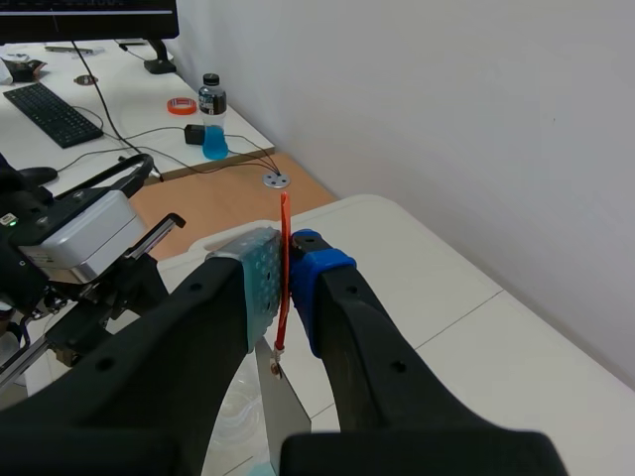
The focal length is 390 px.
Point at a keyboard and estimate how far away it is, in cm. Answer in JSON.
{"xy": [38, 103], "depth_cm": 116.4}
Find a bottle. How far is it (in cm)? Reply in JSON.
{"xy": [212, 96], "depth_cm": 96.8}
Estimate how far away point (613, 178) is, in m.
0.515
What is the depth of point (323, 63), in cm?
90.2
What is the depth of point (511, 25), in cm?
55.4
